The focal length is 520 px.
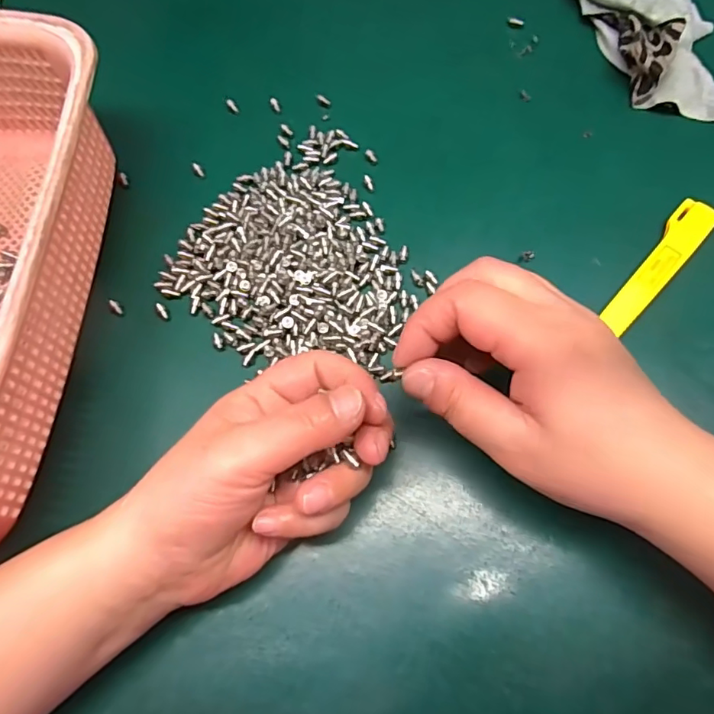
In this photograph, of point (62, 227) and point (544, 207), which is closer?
point (62, 227)

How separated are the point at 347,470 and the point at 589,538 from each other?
0.12 metres

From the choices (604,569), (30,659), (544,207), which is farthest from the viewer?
(544,207)

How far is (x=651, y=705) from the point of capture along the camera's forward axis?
21.2cm

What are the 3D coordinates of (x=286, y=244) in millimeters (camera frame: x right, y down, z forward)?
(-39, -65, 302)

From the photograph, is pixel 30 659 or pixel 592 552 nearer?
pixel 30 659

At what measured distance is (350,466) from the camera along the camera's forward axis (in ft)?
0.71

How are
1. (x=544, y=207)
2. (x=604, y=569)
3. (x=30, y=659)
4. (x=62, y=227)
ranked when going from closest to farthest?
1. (x=30, y=659)
2. (x=604, y=569)
3. (x=62, y=227)
4. (x=544, y=207)

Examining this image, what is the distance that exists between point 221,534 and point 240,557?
0.081 feet

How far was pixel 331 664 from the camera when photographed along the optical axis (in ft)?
0.76

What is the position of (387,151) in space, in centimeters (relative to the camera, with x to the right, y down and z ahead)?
(2.0, -13.1, 32.7)

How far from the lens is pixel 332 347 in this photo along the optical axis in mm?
280

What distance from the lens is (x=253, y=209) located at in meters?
0.31

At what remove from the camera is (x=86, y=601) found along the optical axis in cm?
19.9

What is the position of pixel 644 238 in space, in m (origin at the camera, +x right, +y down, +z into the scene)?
(0.163, -0.067, 0.281)

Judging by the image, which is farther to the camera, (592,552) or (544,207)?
(544,207)

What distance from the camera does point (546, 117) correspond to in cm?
32.5

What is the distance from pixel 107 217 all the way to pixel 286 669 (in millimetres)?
255

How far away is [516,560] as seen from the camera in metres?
0.24

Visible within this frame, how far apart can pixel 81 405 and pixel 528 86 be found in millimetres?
333

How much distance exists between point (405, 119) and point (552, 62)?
0.11 m

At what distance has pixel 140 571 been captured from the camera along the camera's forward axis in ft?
0.66
